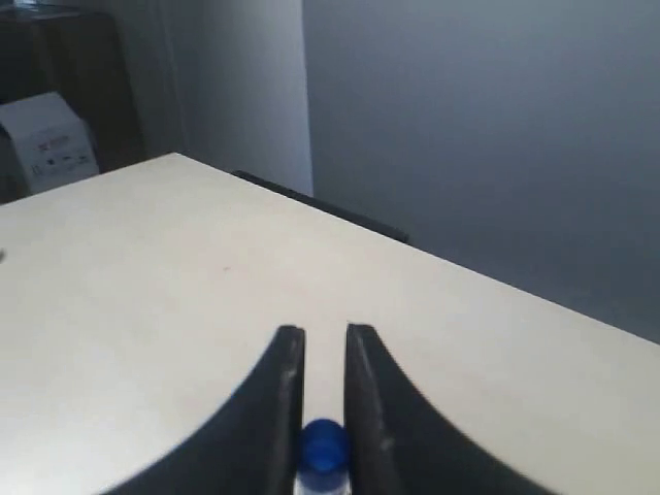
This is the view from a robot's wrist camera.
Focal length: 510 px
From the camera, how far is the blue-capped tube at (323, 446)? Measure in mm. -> 102
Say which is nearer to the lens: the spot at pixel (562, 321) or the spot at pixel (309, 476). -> spot at pixel (309, 476)
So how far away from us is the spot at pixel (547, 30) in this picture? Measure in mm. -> 716
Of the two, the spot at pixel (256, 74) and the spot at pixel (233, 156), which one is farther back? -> spot at pixel (233, 156)
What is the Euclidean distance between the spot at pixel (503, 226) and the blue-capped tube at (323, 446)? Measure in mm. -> 847
